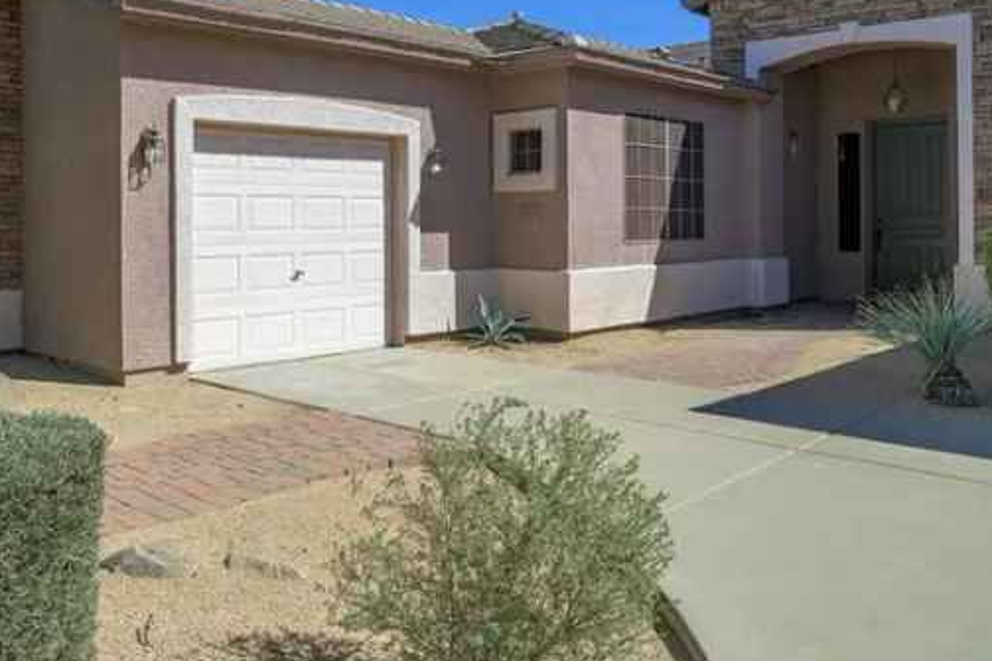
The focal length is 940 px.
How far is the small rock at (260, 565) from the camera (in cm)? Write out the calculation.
Opposite edges: (221, 560), (300, 575)
True size ≈ 36.4 cm
Apparent size = √((300 − 221)² + (575 − 560)²) = 80 px
Depth = focal length × true size / apparent size = 940 × 36.4 / 80 = 427.7 cm
